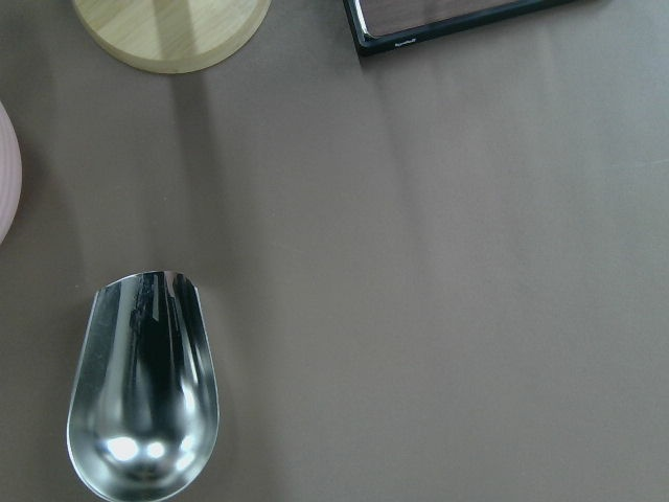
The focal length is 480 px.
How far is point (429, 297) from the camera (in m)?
0.351
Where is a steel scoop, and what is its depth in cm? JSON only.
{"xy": [143, 392], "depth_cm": 32.0}
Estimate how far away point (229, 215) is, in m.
0.352
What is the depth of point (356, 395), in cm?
34.8
